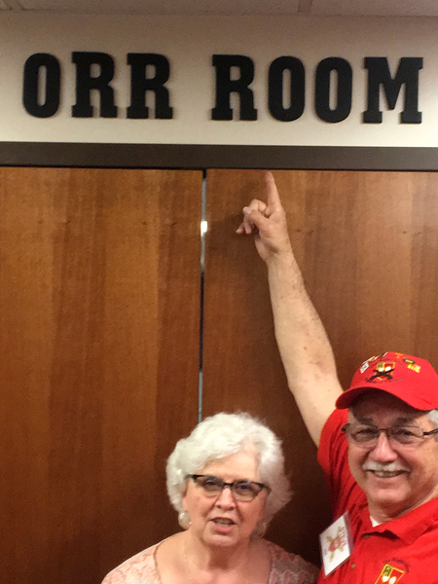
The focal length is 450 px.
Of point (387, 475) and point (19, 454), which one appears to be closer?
point (387, 475)

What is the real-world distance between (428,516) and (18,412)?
127 centimetres

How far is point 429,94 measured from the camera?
1.57 m

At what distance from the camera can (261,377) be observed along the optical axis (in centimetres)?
155

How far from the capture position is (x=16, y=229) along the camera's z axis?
5.07ft

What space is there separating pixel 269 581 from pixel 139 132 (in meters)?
1.44

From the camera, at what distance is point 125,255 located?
1545mm

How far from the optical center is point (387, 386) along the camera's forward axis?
1032mm

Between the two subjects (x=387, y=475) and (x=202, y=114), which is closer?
(x=387, y=475)

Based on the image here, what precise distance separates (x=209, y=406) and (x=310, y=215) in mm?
744

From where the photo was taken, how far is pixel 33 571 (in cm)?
153

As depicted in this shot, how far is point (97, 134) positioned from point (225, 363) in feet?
2.99

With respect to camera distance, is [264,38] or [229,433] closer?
[229,433]

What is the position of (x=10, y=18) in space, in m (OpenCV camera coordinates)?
(-0.73, -0.96, 1.57)

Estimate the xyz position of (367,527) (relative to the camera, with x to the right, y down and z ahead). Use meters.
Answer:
(0.36, 0.58, 1.10)

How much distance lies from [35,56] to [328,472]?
1.69m

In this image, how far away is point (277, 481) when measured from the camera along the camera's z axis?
1224 millimetres

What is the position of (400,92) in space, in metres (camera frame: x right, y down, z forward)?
(0.64, -0.70, 1.57)

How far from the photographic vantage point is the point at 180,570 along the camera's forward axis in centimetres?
119

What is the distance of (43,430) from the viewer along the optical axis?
5.03 ft

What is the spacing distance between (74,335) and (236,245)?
64cm
